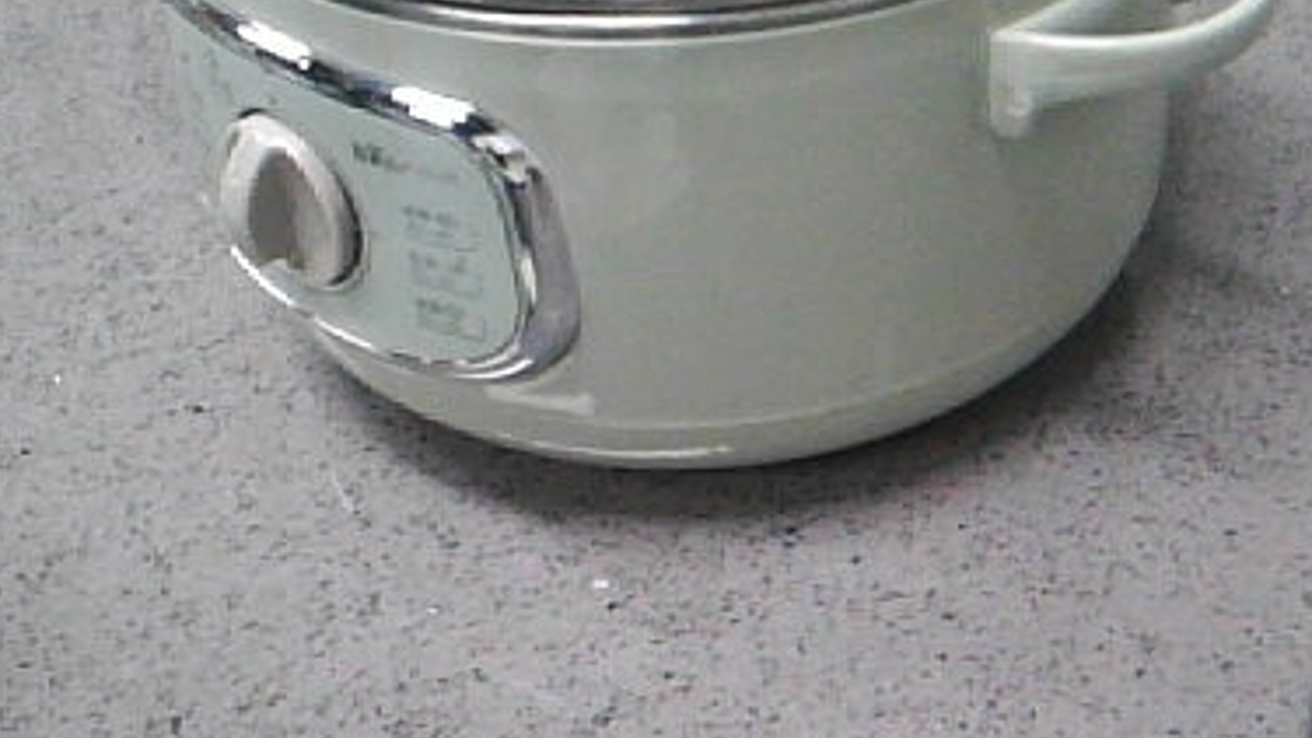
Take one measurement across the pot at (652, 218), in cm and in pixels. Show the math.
Real size ≈ 23.0 cm
Edge pixels: (173, 26), (1264, 26)
Size in pixels = 1264 - 173 = 1091 px
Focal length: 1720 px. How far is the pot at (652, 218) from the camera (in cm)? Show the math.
Depth = focal length × real size / size in pixels = 1720 × 23.0 / 1091 = 36.3 cm
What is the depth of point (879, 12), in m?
0.328
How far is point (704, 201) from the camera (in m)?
0.345
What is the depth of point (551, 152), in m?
0.337
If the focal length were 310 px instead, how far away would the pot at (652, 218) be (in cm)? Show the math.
Depth = focal length × real size / size in pixels = 310 × 23.0 / 1091 = 6.5 cm
